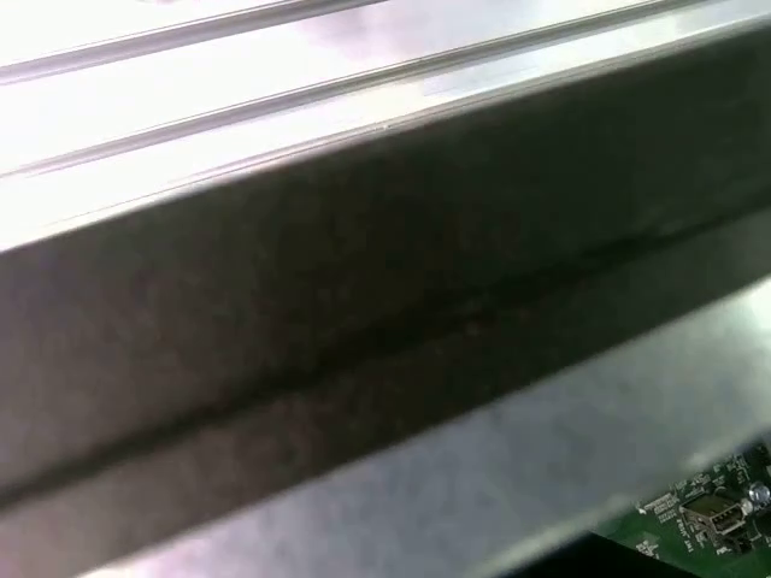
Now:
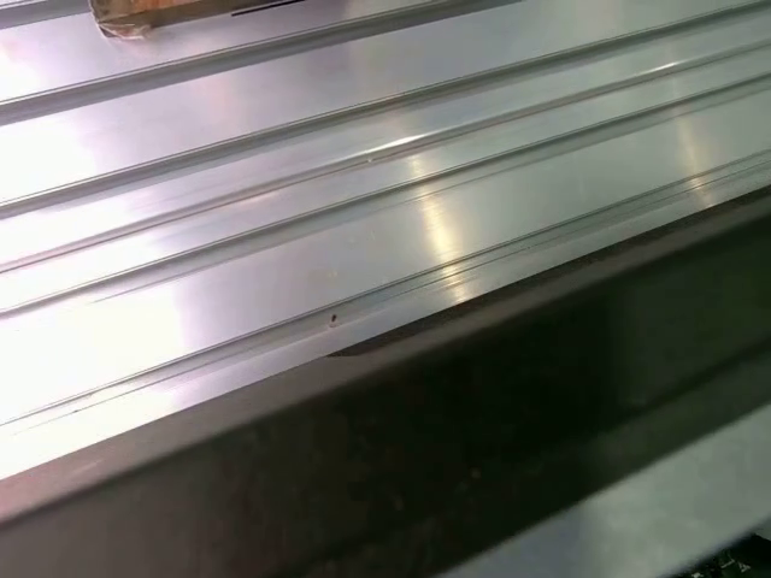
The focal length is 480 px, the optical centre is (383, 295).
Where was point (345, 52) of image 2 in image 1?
[359, 16]
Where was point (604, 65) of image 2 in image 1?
[623, 32]
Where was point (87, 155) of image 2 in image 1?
[96, 117]
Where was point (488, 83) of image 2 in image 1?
[506, 49]
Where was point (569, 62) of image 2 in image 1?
[587, 28]
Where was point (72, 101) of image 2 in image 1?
[81, 62]
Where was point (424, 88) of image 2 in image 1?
[441, 53]
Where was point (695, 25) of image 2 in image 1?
out of view
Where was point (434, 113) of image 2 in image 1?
[451, 79]
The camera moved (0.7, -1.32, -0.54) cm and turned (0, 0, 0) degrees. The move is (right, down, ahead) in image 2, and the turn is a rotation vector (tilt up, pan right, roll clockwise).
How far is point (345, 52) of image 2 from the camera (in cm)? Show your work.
Match in image 1: (359, 16)
Lens distortion: small
Without the rotation = (359, 16) rotated by (0, 0, 0) degrees = (359, 16)
Shift in y = 16 - 52 = -36 px
Pixels from centre = 16 - 295 = -279 px
Depth = (focal length * move down - pixels from centre * move ahead) / shift = (480 * (-1.32) - (-279) * (-0.54)) / (-36) = (-633.6 - 150.66) / (-36) = -784.26 / (-36) = 21.8 cm
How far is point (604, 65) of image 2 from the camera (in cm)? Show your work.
Match in image 1: (623, 32)
Lens distortion: small
Without the rotation = (623, 32) rotated by (0, 0, 0) degrees = (623, 32)
Shift in y = 32 - 65 = -33 px
Pixels from centre = 32 - 295 = -263 px
Depth = (focal length * move down - pixels from centre * move ahead) / shift = (480 * (-1.32) - (-263) * (-0.54)) / (-33) = (-633.6 - 142.02) / (-33) = -775.62 / (-33) = 23.5 cm
